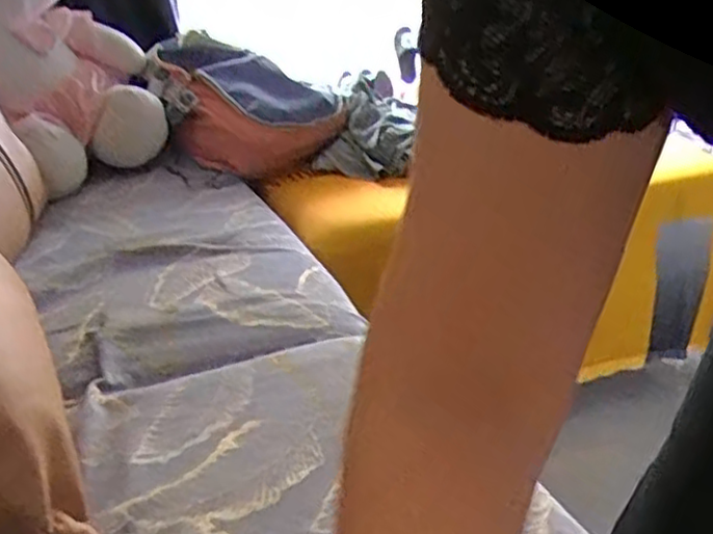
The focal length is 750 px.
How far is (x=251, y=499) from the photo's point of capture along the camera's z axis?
2.060 feet

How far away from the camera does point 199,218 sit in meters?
1.131

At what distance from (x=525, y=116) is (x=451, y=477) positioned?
0.150m

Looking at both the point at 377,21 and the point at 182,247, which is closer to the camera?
the point at 182,247

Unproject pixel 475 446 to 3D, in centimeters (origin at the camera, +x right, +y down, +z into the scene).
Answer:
(4.9, 7.5, 31.3)

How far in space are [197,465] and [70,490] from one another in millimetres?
110

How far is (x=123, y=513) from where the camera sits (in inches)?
24.34

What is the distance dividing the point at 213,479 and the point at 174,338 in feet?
0.802

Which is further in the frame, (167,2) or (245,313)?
(167,2)

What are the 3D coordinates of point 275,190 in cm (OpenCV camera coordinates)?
(-13.7, -13.0, 128.4)

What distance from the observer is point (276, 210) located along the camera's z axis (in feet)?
4.078

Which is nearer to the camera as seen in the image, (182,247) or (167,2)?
(182,247)

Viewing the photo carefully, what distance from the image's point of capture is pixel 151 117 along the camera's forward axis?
1235mm

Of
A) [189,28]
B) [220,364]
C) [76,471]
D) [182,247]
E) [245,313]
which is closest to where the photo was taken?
[76,471]

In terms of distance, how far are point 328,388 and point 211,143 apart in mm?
663

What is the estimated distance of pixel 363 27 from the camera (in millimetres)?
1455

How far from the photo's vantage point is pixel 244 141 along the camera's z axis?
4.311ft

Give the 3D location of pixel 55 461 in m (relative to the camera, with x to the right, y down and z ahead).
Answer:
(-0.235, 0.152, 0.588)

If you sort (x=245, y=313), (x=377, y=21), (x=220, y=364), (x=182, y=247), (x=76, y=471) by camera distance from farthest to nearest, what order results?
(x=377, y=21) → (x=182, y=247) → (x=245, y=313) → (x=220, y=364) → (x=76, y=471)

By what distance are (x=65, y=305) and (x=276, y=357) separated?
11.14 inches

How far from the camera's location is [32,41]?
103.4 cm

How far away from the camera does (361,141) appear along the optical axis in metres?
1.371

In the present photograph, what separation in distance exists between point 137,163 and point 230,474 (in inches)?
27.62
